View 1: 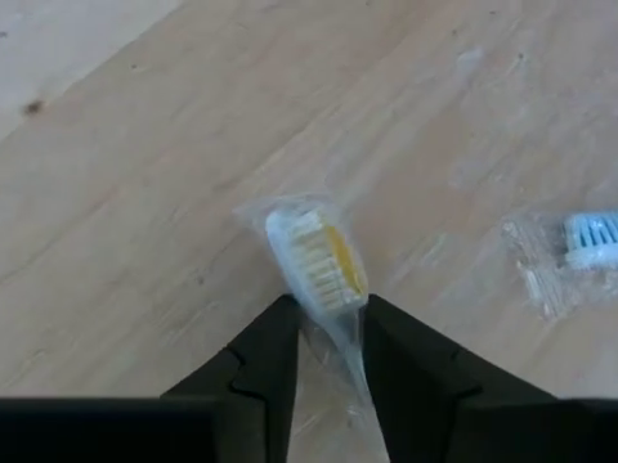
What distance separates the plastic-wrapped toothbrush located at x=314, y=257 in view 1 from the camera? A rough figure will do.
Depth: 9 centimetres.

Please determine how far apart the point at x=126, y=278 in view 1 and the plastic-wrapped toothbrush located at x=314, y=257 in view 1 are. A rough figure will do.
4 centimetres or so.

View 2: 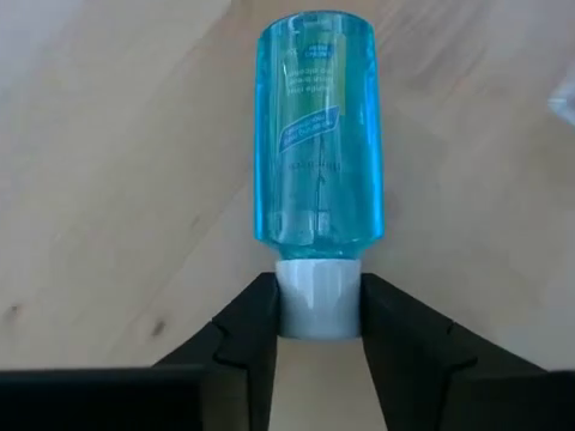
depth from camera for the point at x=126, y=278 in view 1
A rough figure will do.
The point at x=126, y=278 in view 1 sits about 9 centimetres away.

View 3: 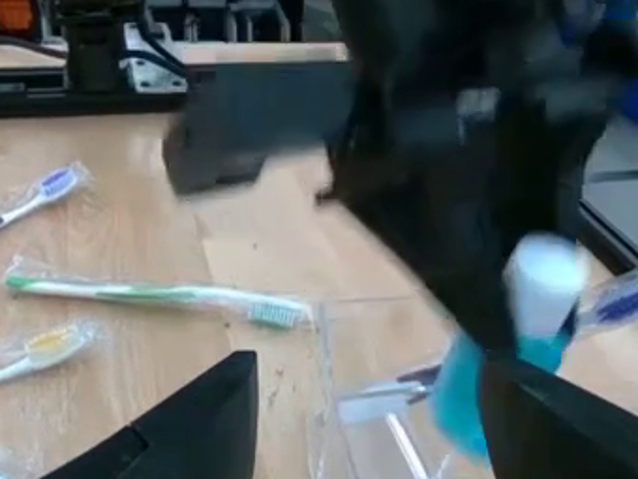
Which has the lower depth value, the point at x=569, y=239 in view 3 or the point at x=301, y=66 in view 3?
the point at x=301, y=66 in view 3

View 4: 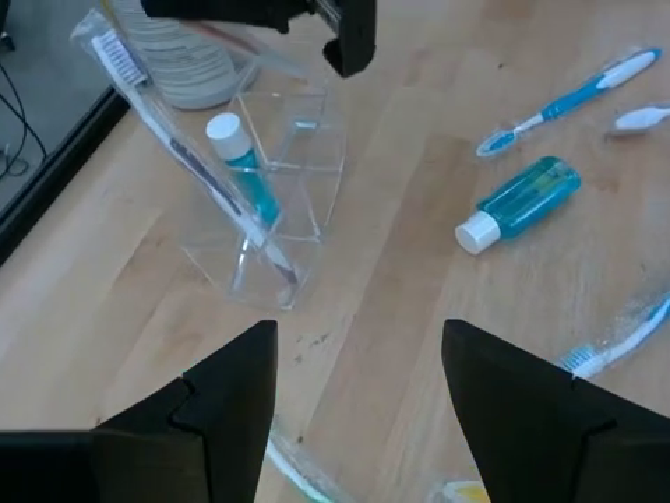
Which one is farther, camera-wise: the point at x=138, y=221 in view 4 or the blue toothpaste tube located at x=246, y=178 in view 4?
The point at x=138, y=221 in view 4 sits farther back.

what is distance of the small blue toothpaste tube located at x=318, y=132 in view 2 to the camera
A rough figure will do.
The depth is 10 centimetres.

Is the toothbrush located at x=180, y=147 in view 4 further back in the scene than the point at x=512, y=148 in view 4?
no

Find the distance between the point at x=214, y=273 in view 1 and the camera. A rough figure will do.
Somewhere near 10 centimetres.

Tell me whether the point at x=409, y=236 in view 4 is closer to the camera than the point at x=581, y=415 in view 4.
no

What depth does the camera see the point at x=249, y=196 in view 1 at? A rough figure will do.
That's 10 centimetres.

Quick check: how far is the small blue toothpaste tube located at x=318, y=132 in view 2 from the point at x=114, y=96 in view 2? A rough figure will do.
Just about 8 centimetres.

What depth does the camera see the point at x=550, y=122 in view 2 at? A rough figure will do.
That's 13 centimetres.

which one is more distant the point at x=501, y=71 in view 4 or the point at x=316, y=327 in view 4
It's the point at x=501, y=71 in view 4.

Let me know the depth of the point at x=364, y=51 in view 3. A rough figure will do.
Close to 18 centimetres.

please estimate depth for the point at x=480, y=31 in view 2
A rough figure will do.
It's 13 centimetres away.

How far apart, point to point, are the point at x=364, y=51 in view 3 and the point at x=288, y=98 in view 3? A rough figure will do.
That's roughly 5 centimetres.

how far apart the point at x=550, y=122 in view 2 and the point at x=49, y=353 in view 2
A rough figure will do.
Roughly 18 centimetres.

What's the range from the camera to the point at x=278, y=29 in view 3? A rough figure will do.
Approximately 222 centimetres.

